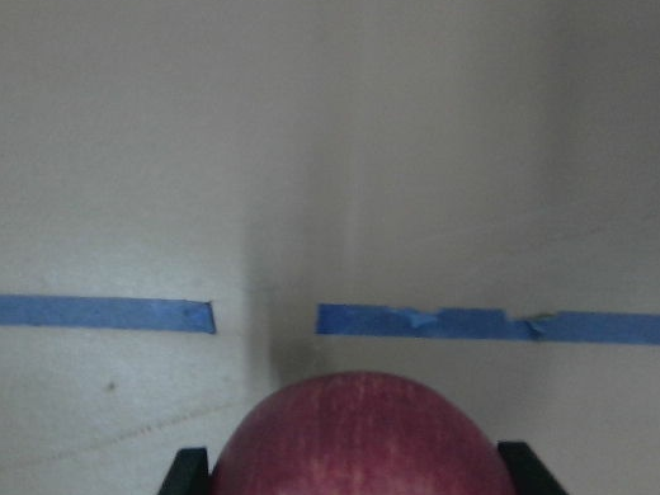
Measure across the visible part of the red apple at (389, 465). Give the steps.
Real size ≈ 6.5 cm
Endpoints: (216, 465), (504, 465)
Apparent size = 504 - 216 = 288 px
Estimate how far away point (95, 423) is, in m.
0.193
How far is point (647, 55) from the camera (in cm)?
17.6
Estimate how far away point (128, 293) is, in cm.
18.7
